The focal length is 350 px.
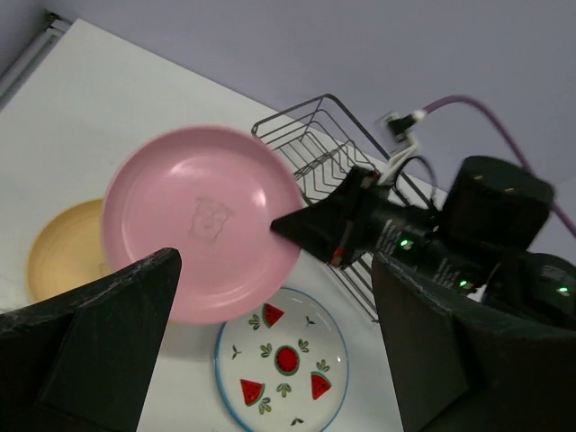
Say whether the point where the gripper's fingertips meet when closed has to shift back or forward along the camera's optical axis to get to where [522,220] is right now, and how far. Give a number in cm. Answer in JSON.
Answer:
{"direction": "forward", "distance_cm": 10.6}

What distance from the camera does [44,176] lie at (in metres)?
0.474

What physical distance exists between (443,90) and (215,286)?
613mm

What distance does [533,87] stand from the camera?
68.5cm

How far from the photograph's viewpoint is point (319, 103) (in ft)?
2.469

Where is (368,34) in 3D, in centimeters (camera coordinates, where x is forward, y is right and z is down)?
(62.6, 14.4, -32.9)

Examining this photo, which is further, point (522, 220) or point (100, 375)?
point (522, 220)

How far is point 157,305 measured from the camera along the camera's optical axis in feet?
0.418

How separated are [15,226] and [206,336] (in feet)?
0.900

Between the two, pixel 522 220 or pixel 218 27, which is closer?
pixel 522 220

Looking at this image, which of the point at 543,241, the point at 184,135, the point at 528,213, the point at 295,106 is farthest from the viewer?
the point at 543,241

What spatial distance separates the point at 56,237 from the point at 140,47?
42.8 cm

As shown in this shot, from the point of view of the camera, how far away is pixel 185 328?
472mm

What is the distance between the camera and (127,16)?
0.630m

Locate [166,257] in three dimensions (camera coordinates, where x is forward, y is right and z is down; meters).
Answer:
(0.136, -0.047, 0.015)

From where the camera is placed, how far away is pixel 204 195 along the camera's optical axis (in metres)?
0.367

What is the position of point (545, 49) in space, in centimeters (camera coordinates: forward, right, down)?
(62.2, 45.9, -30.1)

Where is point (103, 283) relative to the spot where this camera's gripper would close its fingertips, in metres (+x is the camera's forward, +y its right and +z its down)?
(-0.047, -0.047, 0.002)

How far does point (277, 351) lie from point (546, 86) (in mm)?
709

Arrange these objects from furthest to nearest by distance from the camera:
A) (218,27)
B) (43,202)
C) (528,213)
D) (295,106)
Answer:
1. (295,106)
2. (218,27)
3. (43,202)
4. (528,213)

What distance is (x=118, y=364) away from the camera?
98 mm

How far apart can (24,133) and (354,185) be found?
466 millimetres

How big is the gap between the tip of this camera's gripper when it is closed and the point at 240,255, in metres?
0.235

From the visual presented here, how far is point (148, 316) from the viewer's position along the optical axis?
0.118 meters

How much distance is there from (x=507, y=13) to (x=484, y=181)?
50.1cm

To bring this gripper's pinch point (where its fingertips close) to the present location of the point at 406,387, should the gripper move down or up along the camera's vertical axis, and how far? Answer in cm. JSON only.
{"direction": "down", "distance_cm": 3.4}

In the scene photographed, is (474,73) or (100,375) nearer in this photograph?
(100,375)
